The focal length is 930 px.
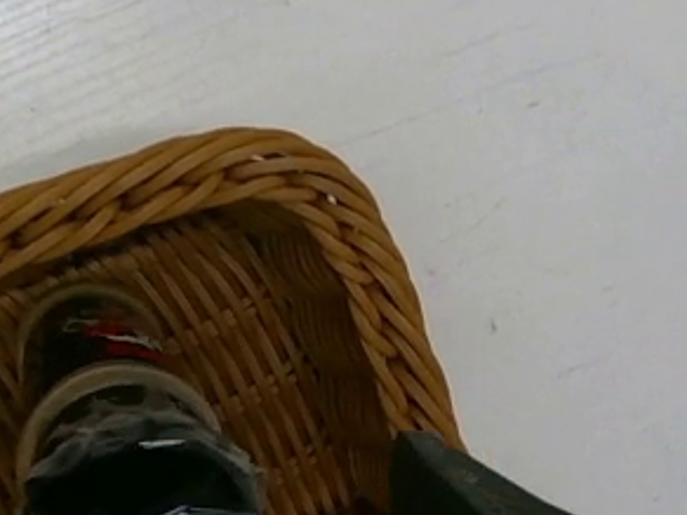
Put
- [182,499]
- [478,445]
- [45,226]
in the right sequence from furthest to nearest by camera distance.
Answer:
[478,445] > [45,226] > [182,499]

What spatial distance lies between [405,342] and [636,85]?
0.136 meters

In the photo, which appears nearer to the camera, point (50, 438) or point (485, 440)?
point (50, 438)

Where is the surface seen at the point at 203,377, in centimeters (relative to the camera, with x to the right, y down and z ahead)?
(-3.9, 3.4, 25.7)

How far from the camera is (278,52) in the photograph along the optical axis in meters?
0.265

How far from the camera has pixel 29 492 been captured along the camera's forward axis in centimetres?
14.2

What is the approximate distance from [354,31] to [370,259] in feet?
0.281

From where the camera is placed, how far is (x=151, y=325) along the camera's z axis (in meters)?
0.240

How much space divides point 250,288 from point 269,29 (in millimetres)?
72

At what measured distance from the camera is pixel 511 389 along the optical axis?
305mm

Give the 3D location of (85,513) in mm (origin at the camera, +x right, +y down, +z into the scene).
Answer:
(-41, 41, 141)

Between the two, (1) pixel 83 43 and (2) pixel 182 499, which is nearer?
(2) pixel 182 499

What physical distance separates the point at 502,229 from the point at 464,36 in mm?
58

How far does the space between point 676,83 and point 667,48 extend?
0.037ft

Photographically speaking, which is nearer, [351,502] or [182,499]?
[182,499]

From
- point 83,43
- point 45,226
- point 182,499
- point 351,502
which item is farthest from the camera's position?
point 351,502

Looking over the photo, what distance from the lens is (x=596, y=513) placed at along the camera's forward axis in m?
0.323

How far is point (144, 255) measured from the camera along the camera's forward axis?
9.64 inches

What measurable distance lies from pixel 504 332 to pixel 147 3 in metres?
0.147

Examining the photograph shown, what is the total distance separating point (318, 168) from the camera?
0.683ft

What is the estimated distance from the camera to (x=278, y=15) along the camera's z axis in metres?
0.264

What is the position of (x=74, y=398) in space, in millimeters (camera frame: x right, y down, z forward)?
(-48, 25, 161)

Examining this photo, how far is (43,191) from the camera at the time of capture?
190mm
